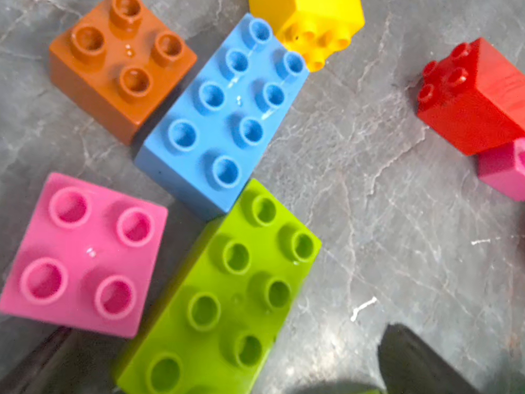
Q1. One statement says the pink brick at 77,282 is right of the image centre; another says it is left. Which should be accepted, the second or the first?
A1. the second

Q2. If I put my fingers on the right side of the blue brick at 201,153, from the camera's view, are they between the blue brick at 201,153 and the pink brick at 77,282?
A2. no

